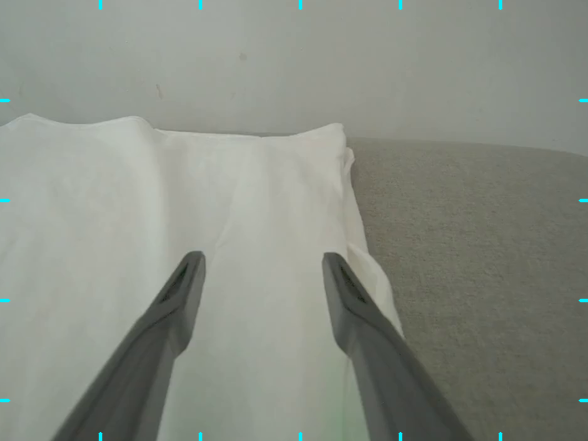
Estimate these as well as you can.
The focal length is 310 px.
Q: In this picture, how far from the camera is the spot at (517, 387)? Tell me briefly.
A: Looks like 13.8 centimetres.
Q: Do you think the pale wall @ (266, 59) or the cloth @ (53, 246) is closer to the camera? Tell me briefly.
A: the cloth
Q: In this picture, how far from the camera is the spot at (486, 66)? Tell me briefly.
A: The spot at (486, 66) sits about 38.7 centimetres away.
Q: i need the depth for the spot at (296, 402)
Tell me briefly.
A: Roughly 12.2 centimetres.
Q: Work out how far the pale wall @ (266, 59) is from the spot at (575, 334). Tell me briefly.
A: Close to 39.1 centimetres.
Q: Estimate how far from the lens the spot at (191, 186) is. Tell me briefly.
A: Around 22.1 centimetres.
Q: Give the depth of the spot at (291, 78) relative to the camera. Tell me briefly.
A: Depth: 40.5 centimetres.
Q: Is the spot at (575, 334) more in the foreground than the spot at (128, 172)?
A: yes
